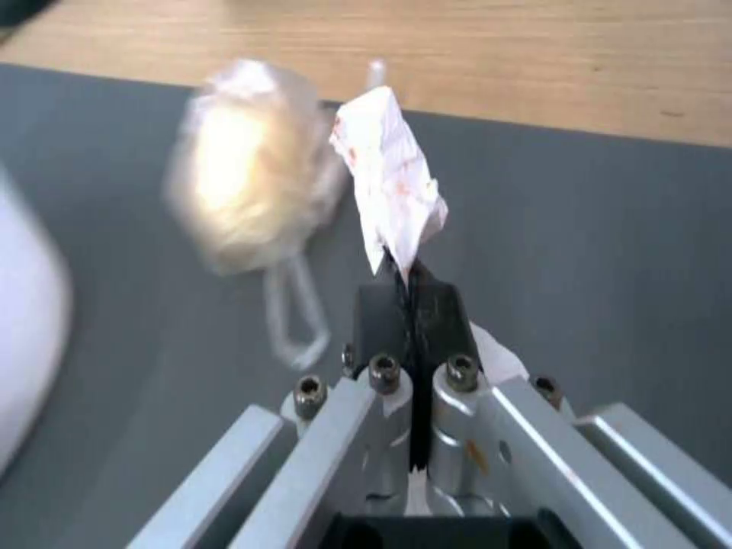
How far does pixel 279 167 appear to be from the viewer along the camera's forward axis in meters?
0.186

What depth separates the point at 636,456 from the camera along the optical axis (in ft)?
0.221

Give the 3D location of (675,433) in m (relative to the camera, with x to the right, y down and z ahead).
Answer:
(0.124, 0.049, 0.149)

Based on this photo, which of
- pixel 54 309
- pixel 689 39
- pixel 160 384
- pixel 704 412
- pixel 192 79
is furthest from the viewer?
pixel 192 79

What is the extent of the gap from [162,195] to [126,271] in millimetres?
52

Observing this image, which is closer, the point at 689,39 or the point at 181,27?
the point at 689,39

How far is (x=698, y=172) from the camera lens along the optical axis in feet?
0.674

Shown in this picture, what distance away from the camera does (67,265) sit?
24.0 cm

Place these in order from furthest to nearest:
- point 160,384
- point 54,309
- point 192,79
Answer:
1. point 192,79
2. point 54,309
3. point 160,384

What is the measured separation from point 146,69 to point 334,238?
0.282 meters

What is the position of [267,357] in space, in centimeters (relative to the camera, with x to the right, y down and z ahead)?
(-5.0, 3.1, 18.4)

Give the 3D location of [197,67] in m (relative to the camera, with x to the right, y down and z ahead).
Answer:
(-0.160, -0.145, 0.346)

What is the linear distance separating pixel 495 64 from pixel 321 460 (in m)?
0.277

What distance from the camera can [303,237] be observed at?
202 millimetres

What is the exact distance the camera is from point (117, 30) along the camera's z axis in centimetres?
40.9

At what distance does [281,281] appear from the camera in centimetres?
19.6

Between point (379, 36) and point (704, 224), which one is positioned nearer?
point (704, 224)

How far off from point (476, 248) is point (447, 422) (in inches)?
4.87

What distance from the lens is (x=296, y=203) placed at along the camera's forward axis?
192 millimetres

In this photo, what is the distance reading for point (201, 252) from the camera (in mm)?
222

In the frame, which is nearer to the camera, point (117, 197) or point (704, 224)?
point (704, 224)

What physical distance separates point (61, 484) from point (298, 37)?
305 millimetres

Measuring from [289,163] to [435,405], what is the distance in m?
0.130
